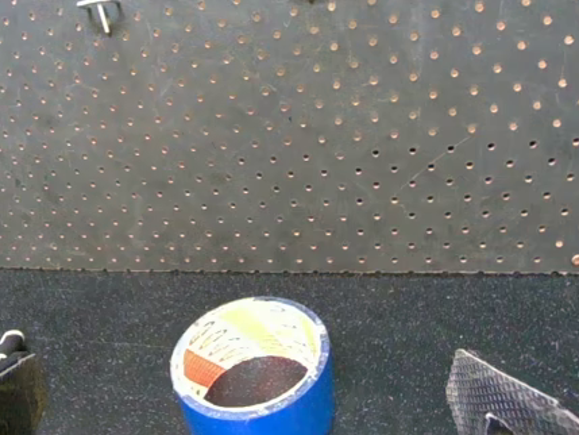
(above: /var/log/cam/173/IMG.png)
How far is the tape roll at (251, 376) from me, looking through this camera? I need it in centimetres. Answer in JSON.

{"result_cm": 29.4}

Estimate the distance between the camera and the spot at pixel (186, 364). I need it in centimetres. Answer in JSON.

{"result_cm": 25.7}

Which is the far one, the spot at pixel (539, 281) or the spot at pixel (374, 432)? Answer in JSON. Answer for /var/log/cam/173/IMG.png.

{"result": "spot at pixel (539, 281)"}

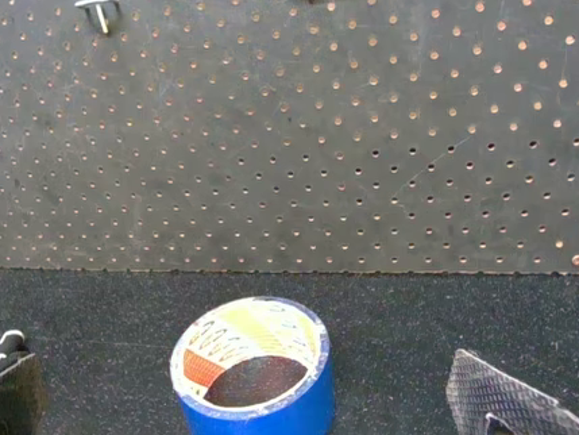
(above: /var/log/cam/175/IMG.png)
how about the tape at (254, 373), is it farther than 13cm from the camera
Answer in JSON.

{"result": true}

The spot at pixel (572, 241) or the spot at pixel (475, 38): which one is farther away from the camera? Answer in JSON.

{"result": "spot at pixel (572, 241)"}

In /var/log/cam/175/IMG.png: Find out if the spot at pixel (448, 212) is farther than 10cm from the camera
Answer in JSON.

{"result": true}

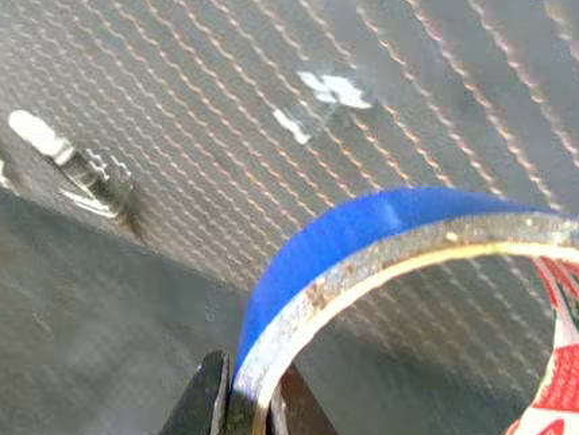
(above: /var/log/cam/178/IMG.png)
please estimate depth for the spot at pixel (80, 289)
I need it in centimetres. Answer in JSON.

{"result_cm": 42.2}

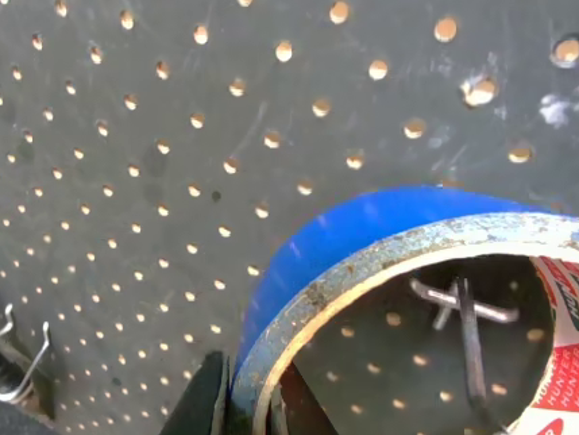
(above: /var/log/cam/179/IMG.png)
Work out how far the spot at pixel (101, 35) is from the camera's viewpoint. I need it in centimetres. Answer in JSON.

{"result_cm": 14.6}

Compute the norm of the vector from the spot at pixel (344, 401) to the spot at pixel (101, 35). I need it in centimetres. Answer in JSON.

{"result_cm": 16.9}

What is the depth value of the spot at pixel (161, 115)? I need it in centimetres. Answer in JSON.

{"result_cm": 15.2}

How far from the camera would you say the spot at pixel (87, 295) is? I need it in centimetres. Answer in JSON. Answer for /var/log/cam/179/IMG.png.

{"result_cm": 21.6}

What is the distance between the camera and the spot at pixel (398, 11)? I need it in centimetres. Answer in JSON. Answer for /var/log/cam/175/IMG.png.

{"result_cm": 29.3}

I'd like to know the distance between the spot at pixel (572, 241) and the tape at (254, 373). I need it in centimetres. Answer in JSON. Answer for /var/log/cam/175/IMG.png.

{"result_cm": 24.9}

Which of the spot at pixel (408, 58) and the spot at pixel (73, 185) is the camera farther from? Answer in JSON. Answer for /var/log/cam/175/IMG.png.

{"result": "spot at pixel (73, 185)"}

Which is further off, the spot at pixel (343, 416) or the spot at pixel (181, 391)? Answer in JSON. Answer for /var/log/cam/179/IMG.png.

{"result": "spot at pixel (181, 391)"}

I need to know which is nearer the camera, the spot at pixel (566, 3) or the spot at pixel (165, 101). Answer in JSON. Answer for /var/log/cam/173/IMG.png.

{"result": "spot at pixel (566, 3)"}

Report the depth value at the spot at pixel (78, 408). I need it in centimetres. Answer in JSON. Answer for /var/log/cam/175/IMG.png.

{"result_cm": 28.4}

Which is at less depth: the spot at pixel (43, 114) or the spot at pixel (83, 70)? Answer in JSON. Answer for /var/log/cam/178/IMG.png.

{"result": "spot at pixel (83, 70)"}

